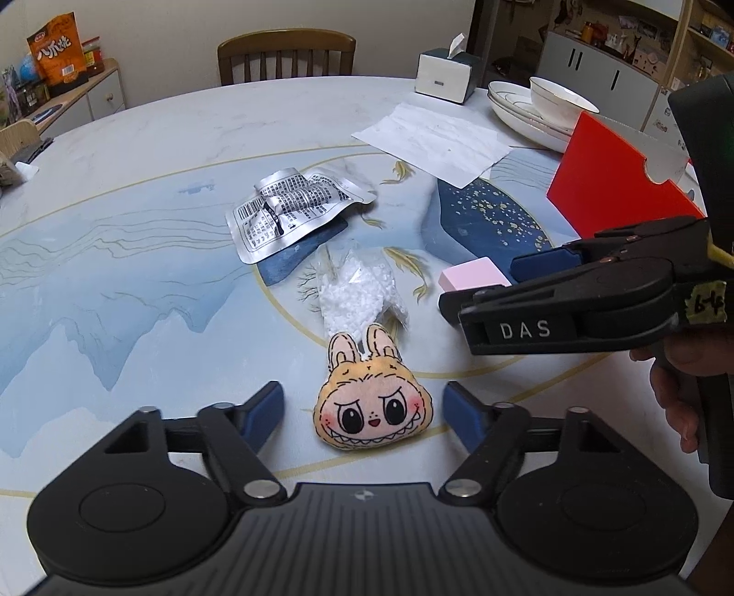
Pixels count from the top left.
how much farther is the spot at [203, 283] compared to the spot at [497, 318]
Tell me briefly.
=> Close to 80 mm.
Can you tell how far the spot at [170, 236] is from the camera? Tell me briefly.
=> Around 233 mm.
Depth of the spot at [475, 31] from the viewer? Tell me briefly.
=> That's 2215 mm.
Estimate the distance from the camera to the spot at [217, 444]. Tell me briefly.
=> Around 75 mm.
Estimate the distance from the camera to the spot at [258, 253]. Tell me briefly.
=> I'd say 226 mm.
